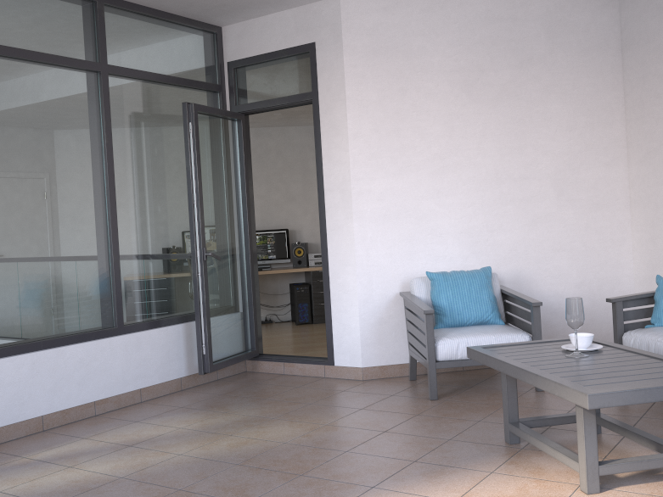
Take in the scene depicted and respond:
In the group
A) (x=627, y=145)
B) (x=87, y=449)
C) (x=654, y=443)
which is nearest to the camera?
(x=654, y=443)

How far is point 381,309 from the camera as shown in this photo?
18.7ft

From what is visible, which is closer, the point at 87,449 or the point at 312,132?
the point at 87,449

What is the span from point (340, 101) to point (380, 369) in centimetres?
205

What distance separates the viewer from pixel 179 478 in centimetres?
365

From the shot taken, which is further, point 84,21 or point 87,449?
point 84,21

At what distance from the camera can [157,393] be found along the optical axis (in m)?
5.52

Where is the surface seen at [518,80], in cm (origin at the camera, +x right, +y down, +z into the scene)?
(146, -132, 589)

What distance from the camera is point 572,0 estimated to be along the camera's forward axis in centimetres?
596

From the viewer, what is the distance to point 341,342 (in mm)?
5779

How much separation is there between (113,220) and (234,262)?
1126 millimetres

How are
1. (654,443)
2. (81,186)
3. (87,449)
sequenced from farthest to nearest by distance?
(81,186) → (87,449) → (654,443)

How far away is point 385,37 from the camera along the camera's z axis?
18.6ft

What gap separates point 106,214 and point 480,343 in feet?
8.89

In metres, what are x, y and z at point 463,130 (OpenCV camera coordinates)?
(1.02, -0.92, 5.81)

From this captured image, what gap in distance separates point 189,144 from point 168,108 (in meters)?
0.44

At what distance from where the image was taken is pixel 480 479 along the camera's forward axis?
3398 mm

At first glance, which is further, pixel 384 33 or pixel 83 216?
pixel 384 33

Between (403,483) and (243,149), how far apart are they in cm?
348

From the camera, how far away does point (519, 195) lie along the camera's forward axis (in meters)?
5.91

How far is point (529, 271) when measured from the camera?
5930 millimetres

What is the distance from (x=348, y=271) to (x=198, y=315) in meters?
1.17

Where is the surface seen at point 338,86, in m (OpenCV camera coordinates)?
(0.05, -1.23, 5.66)
